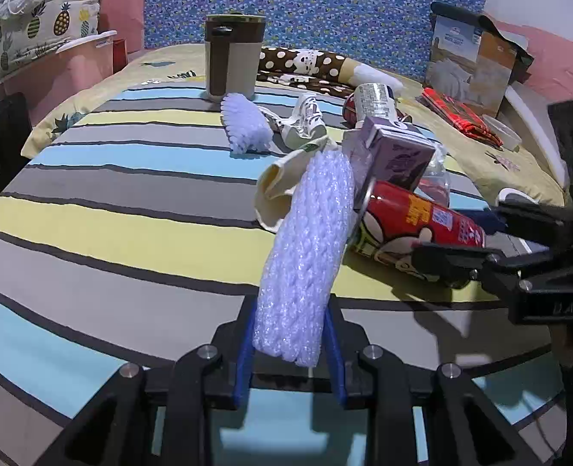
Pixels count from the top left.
Query: Camera-wise, the striped tablecloth @ (99, 239) or the brown-and-beige mug @ (234, 63), which is closer?
Result: the striped tablecloth
Query: Where along the depth axis is the spot at (315, 29), counting from the camera in mm? No need to be exact.
Result: 1080 millimeters
Query: At what distance from the camera does the spot at (358, 331) appear in mm? No need to be exact.
Result: 85 millimeters
Query: What is the Euclidean distance between the striped tablecloth @ (99, 239) and the brown-and-beige mug @ (234, 63) in mm? No need to be exact.
Result: 279 millimeters
Query: Which has more distance from the camera: the spot at (485, 379) or the spot at (266, 309)?
Result: the spot at (485, 379)
